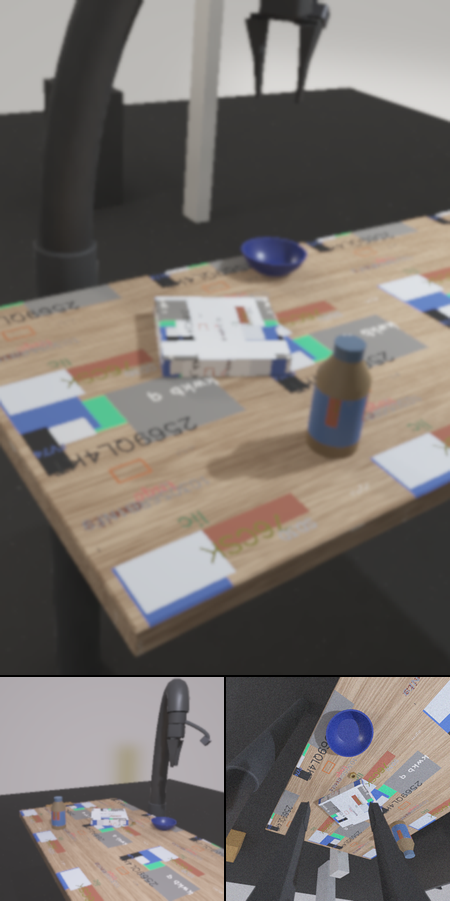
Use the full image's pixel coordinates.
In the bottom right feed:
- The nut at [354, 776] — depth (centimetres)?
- approx. 39.2 centimetres
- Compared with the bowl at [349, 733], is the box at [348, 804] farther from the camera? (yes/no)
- yes
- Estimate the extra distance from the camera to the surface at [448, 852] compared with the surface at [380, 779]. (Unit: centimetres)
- approx. 21.9 centimetres
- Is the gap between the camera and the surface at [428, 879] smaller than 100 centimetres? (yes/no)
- yes
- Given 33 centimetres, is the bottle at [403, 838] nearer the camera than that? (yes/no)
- no
